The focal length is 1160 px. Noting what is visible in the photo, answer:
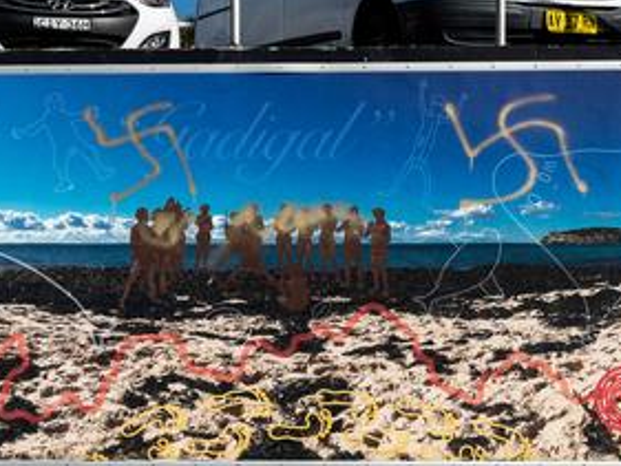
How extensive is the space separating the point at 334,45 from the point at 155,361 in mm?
2358

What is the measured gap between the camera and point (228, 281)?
6.44 meters

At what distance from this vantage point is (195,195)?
647 cm

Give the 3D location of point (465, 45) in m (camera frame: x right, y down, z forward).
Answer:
(0.87, -1.06, 6.51)

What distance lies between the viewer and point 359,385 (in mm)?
6407

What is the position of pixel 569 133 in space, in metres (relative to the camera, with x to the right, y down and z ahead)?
(1.45, -0.56, 6.51)

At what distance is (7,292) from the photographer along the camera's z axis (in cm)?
641

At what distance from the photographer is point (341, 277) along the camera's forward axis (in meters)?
6.45

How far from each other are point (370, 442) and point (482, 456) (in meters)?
0.62

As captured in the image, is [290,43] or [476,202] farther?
[290,43]

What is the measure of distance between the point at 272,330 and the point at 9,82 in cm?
202

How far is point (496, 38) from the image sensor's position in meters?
6.58

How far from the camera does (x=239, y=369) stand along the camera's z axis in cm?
640

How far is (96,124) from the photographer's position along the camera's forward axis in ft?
21.2

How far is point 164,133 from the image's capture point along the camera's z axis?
6454 millimetres

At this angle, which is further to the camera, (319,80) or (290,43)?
(290,43)

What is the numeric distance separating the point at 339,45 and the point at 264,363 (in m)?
2.15

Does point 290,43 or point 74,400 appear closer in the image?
point 74,400

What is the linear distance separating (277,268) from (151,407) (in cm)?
103

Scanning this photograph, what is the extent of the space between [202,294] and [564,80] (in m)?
2.35

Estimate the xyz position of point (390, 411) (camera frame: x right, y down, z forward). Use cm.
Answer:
(43, 98, 642)
